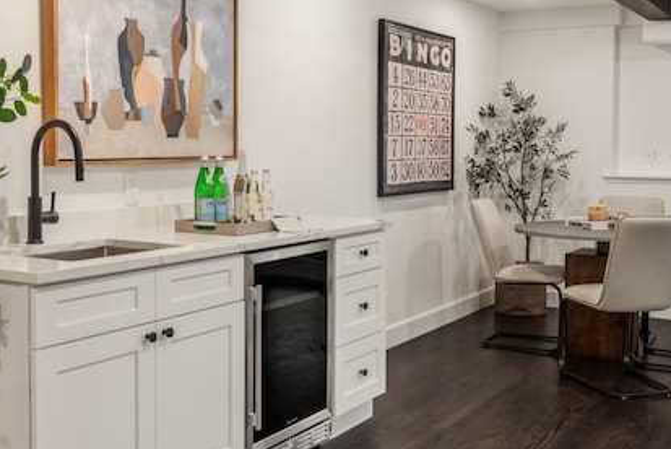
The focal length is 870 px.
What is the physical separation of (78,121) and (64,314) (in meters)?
1.01

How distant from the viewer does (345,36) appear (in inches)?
185

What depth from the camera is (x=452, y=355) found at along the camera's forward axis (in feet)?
16.7

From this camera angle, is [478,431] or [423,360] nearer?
[478,431]

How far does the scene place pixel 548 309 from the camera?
6.51 meters

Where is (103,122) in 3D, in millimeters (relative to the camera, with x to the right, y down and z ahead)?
(-870, -380, 3212)

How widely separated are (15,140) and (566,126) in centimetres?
458

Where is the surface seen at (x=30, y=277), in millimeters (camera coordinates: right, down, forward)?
(-792, 136, 2244)

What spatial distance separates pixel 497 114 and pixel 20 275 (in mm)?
4886

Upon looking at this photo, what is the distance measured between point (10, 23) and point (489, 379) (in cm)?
295

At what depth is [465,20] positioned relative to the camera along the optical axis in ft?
20.0

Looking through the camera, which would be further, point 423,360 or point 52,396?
point 423,360

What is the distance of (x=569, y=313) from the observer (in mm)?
5131

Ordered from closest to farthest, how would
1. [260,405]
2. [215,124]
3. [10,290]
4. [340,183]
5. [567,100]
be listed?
1. [10,290]
2. [260,405]
3. [215,124]
4. [340,183]
5. [567,100]

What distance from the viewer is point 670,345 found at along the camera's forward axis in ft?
17.7

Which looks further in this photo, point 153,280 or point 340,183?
point 340,183

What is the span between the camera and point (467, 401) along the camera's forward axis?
13.8 ft

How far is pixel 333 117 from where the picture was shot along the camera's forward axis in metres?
4.64

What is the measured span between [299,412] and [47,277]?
136 centimetres

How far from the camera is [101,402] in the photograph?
8.11 ft

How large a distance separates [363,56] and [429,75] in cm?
81

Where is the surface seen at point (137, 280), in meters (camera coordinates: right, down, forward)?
(-0.58, 0.16, 2.55)

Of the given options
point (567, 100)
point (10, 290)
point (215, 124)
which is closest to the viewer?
point (10, 290)
